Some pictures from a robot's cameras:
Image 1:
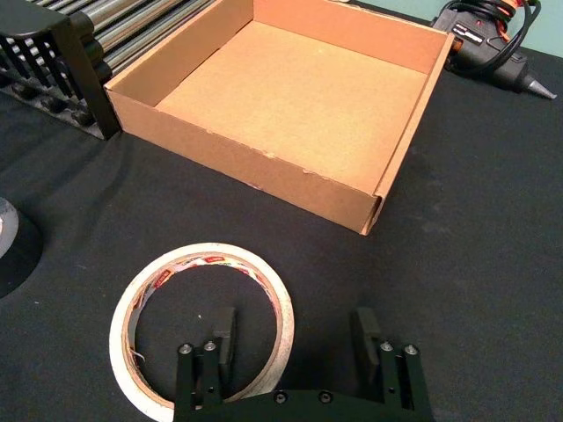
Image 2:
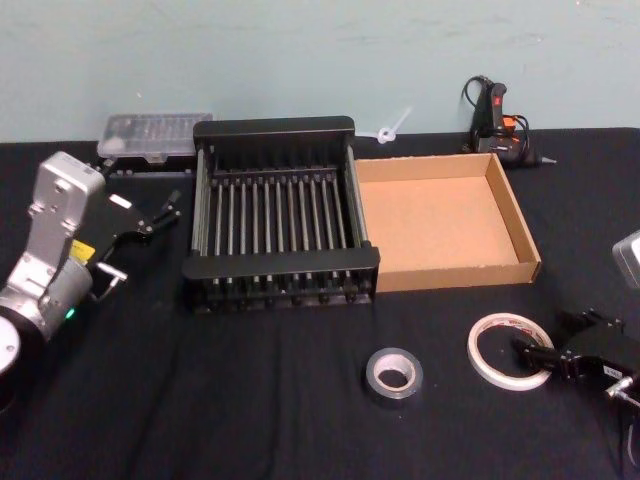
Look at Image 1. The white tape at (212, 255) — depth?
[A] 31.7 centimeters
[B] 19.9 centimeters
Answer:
[B] 19.9 centimeters
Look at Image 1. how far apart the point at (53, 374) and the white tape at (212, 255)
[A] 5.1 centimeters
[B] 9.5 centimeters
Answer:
[B] 9.5 centimeters
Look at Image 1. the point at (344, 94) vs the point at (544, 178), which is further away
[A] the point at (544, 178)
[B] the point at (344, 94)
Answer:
[B] the point at (344, 94)
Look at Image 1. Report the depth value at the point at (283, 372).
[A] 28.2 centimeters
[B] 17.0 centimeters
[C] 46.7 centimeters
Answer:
[B] 17.0 centimeters
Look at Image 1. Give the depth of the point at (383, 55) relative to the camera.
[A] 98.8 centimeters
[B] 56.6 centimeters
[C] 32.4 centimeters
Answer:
[C] 32.4 centimeters
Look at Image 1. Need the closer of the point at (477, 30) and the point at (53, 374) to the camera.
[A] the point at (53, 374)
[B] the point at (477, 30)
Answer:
[A] the point at (53, 374)
